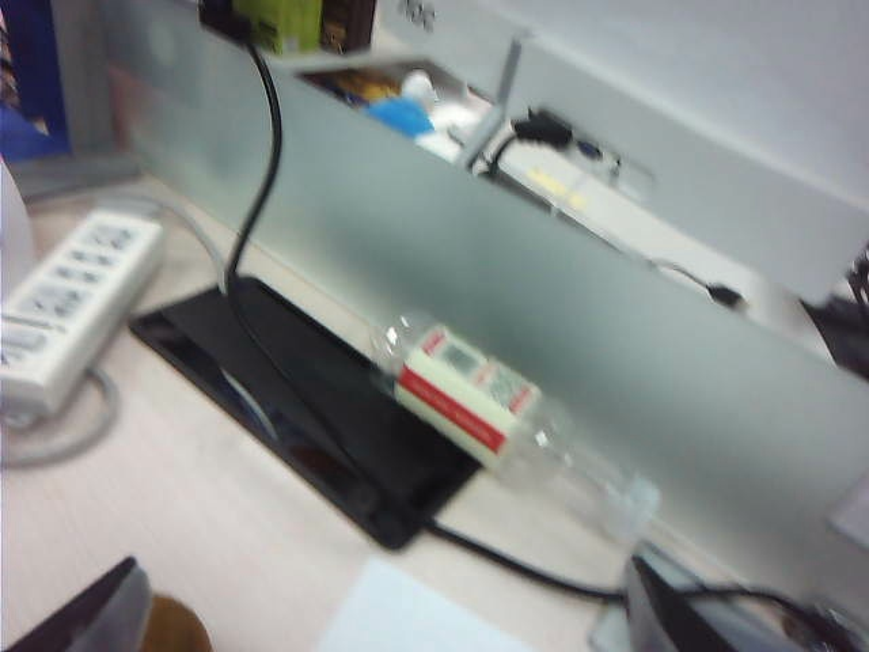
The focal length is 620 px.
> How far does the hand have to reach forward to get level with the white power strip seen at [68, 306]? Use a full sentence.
The gripper's remaining advance to be level with the white power strip seen at [68, 306] is 11.1 in.
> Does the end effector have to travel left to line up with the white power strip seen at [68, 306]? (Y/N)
Y
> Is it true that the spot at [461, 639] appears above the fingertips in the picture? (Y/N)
N.
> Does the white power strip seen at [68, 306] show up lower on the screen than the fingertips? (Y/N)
N.
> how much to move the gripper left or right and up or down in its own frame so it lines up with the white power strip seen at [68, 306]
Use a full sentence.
It's 9.4 in left and 4.7 in down in the gripper's frame.
